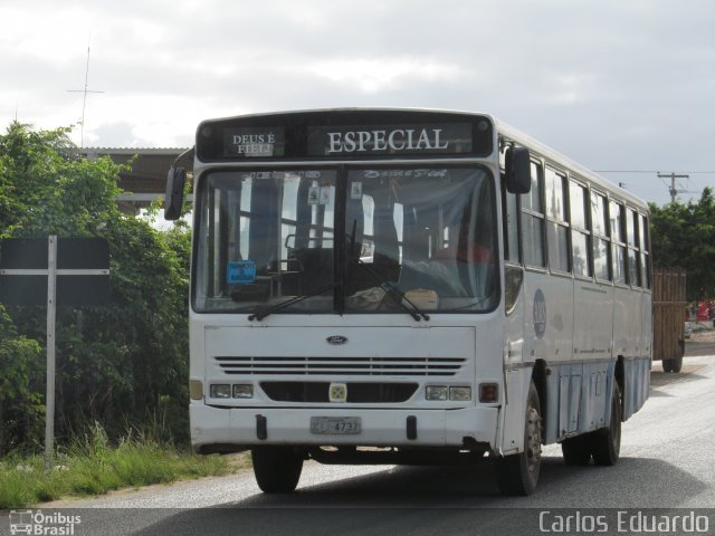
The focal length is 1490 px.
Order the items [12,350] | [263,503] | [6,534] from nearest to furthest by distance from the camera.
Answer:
[6,534] → [263,503] → [12,350]

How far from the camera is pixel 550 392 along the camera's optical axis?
13.3 m

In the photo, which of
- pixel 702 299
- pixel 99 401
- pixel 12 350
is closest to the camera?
pixel 12 350

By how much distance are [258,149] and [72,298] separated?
3074mm

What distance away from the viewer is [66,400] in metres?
19.7

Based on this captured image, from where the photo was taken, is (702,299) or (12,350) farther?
(702,299)

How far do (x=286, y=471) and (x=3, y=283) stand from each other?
325cm

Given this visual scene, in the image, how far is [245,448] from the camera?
37.4 ft

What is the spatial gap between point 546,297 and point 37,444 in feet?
24.4

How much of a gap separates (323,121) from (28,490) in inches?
154

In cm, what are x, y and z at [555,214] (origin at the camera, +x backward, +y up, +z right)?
(-1389, 49, 184)

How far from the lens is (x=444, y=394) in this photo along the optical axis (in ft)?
36.3

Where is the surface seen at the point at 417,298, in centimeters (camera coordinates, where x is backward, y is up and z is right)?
(-1123, -23, 45)

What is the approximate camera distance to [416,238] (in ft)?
37.2

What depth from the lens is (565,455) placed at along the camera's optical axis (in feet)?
54.9

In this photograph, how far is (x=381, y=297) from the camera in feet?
37.0

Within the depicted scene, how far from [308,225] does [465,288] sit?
130 centimetres

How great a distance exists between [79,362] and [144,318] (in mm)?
1428

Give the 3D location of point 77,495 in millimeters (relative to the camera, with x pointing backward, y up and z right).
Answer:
(-12805, -1947, -2397)

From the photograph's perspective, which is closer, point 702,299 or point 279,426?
point 279,426

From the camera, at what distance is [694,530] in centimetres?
1025

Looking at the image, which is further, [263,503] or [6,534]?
[263,503]

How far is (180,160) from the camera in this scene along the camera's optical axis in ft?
40.1
